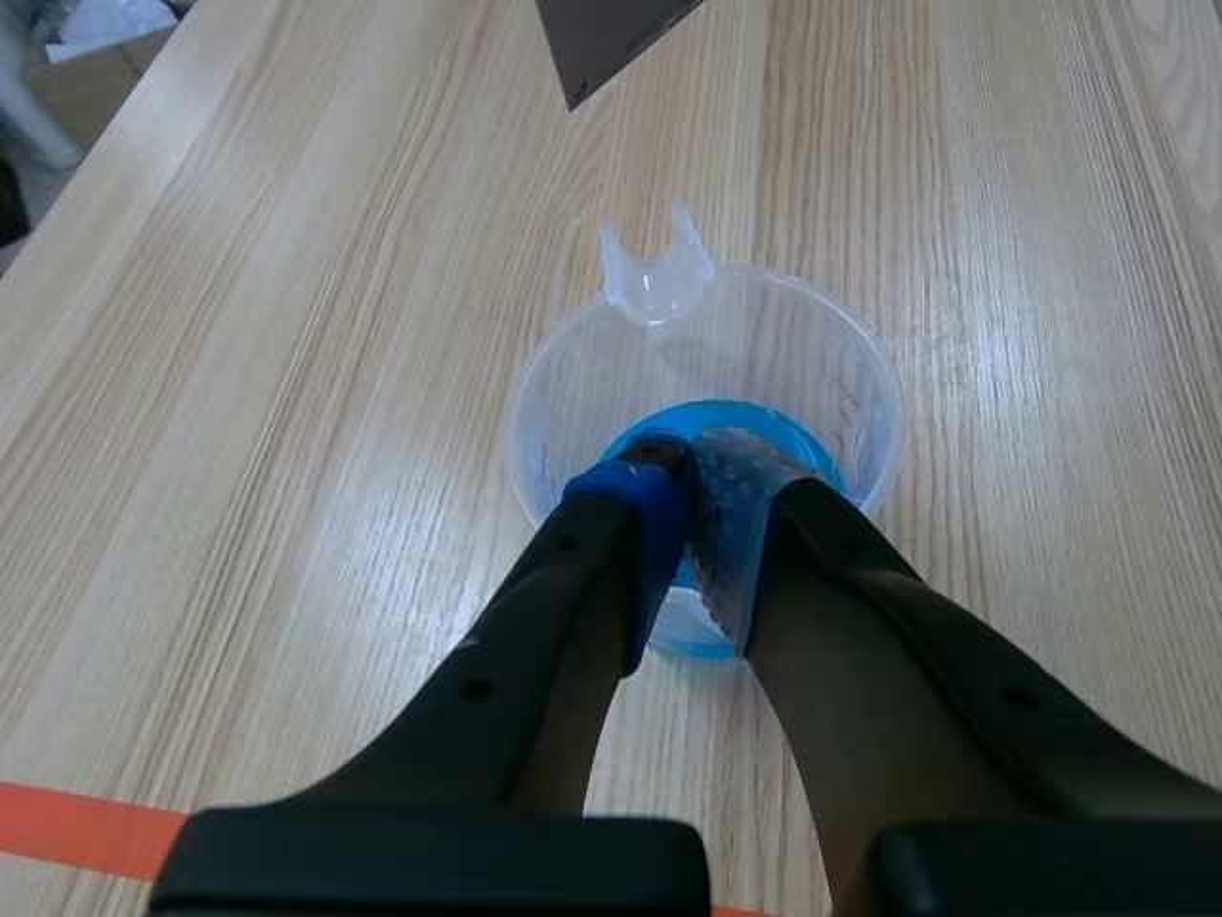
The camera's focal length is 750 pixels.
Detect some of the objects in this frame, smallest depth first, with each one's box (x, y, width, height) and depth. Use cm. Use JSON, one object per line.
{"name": "clear plastic cup", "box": [504, 204, 399, 453], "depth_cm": 20.0}
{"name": "cardboard box", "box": [21, 27, 153, 124], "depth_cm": 163.1}

